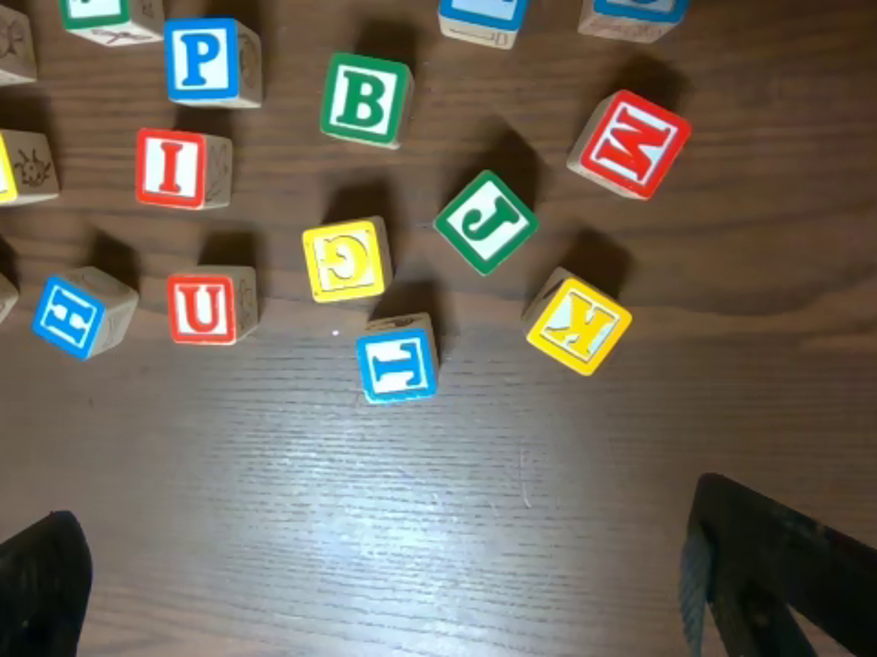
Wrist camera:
Q: If this photo were flipped horizontally, which side of the blue-framed block located at x=70, y=312 would the yellow block located at x=581, y=325 appear on, left or right?
A: left
Q: In which direction, rightward or leftward from the camera, would a sideways sweep of the blue-framed block located at x=70, y=312 bring it into contact with the yellow block located at x=581, y=325?
A: rightward
Q: Calling sorted(objects, key=lambda o: o.y) on pixel coordinates with y pointing down, which is last, the green-faced cube located at x=485, y=221 or the yellow block located at x=581, y=325?
A: the yellow block
Q: If the gripper moved a little to the left in this view, would it get closer to the green-faced cube located at x=485, y=221?
A: no
